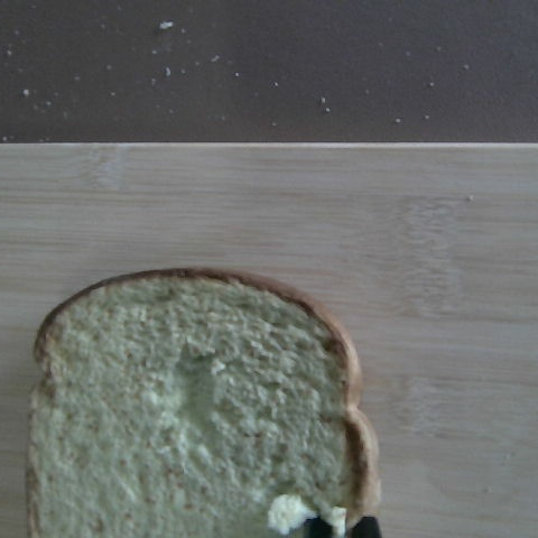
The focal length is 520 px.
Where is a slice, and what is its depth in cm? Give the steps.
Location: (195, 414)
Opposite edges: (31, 403), (356, 403)
Span in the image = 356 - 31 = 325 px
True span: about 9.3 cm
Distance from the camera = focal length * true span / span in the image = 520 * 9.3 / 325 = 14.9 cm
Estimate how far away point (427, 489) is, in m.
0.147
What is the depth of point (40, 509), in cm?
14.8
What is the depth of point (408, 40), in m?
0.175
